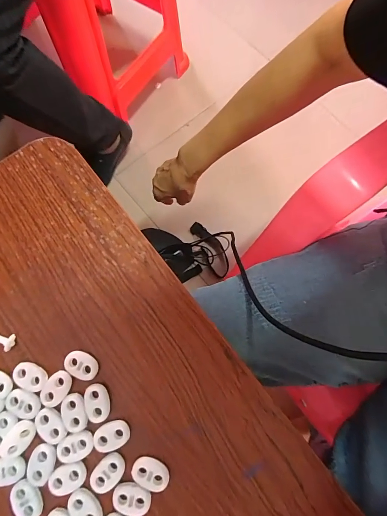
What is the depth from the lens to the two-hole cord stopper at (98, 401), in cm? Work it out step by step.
Edges: (93, 383), (100, 423)
Real span across the line of sight ≈ 2.5 cm
Apparent span = √((100 − 93)² + (423 − 383)²) = 41 px
Focal length ≈ 300 px
Depth = focal length × real span / apparent span = 300 × 2.5 / 41 = 18.3 cm
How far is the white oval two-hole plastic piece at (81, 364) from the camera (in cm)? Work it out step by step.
Edges: (63, 365), (99, 366)
Real span across the line of sight ≈ 2.3 cm
Apparent span = √((99 − 63)² + (366 − 365)²) = 36 px
Depth = focal length × real span / apparent span = 300 × 2.3 / 36 = 19.2 cm
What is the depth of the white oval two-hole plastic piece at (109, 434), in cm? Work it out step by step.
Edges: (93, 436), (130, 436)
Real span across the line of sight ≈ 2.3 cm
Apparent span = 130 − 93 = 37 px
Depth = focal length × real span / apparent span = 300 × 2.3 / 37 = 18.6 cm
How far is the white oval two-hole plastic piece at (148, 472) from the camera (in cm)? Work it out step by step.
Edges: (131, 474), (169, 474)
Real span across the line of sight ≈ 2.3 cm
Apparent span = 169 − 131 = 38 px
Depth = focal length × real span / apparent span = 300 × 2.3 / 38 = 18.2 cm
